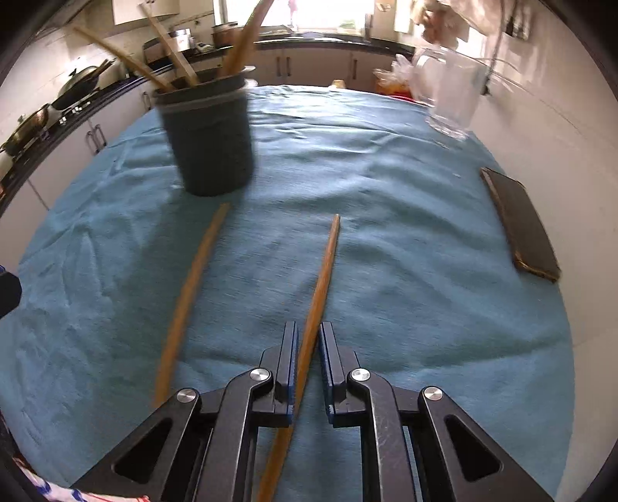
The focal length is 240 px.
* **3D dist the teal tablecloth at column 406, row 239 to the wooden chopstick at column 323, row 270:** 7 centimetres
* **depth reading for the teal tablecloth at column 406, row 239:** 17 centimetres
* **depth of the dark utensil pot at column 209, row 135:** 14 centimetres
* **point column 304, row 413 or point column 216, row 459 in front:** point column 216, row 459
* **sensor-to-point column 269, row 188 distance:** 19 centimetres
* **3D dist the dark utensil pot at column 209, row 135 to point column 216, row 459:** 18 centimetres
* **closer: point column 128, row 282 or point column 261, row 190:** point column 128, row 282
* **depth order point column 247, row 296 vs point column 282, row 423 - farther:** point column 247, row 296
